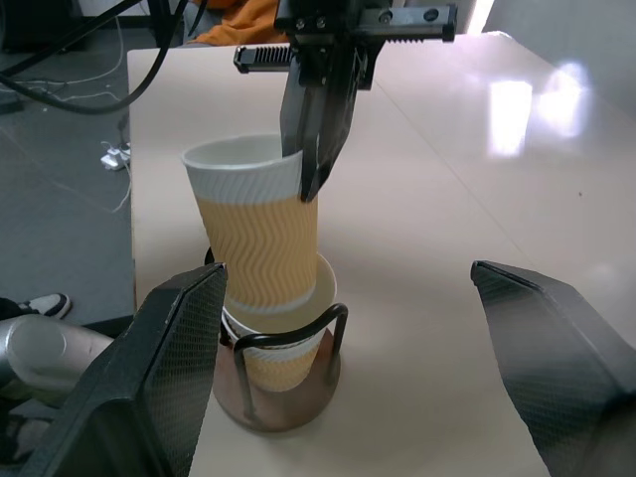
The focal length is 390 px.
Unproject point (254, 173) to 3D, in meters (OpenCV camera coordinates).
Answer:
(-0.025, -0.028, 0.167)

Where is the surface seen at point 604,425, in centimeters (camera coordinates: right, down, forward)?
(4.6, 2.9, 6.0)

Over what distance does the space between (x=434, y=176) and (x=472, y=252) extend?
127 millimetres

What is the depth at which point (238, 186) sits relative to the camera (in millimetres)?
171

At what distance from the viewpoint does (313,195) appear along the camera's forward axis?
0.19 metres

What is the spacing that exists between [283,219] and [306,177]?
23 mm

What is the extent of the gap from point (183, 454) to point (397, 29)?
0.18 metres

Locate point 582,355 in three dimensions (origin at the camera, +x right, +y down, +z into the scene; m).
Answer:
(0.045, 0.019, 0.064)

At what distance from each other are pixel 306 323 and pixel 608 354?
0.568 ft

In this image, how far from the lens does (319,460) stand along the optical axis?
272 mm

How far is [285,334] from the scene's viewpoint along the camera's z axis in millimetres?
213

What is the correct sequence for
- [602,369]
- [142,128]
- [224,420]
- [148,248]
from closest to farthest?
1. [602,369]
2. [224,420]
3. [148,248]
4. [142,128]

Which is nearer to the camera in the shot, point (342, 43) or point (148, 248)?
point (342, 43)

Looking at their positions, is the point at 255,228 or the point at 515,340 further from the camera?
the point at 255,228

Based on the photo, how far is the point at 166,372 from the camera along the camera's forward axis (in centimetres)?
6.5

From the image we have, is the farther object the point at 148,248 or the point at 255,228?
the point at 148,248

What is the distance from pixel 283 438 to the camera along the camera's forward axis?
278mm

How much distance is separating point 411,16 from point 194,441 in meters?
0.18

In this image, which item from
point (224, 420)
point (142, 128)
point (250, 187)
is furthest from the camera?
point (142, 128)

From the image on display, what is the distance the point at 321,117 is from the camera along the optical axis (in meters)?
0.17

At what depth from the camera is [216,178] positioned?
0.17 m

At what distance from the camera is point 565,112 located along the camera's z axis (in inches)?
25.62
